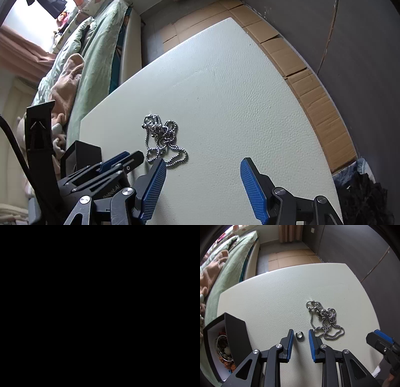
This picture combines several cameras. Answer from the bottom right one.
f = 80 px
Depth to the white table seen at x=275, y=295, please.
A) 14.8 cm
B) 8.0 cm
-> A) 14.8 cm
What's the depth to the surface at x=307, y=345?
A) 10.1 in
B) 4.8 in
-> B) 4.8 in
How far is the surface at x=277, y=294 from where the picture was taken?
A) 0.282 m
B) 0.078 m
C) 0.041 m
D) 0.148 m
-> D) 0.148 m
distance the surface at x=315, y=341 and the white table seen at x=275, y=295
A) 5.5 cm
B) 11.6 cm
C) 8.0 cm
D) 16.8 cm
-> B) 11.6 cm
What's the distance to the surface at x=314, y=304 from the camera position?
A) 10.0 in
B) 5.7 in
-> B) 5.7 in
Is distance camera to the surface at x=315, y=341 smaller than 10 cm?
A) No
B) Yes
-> B) Yes
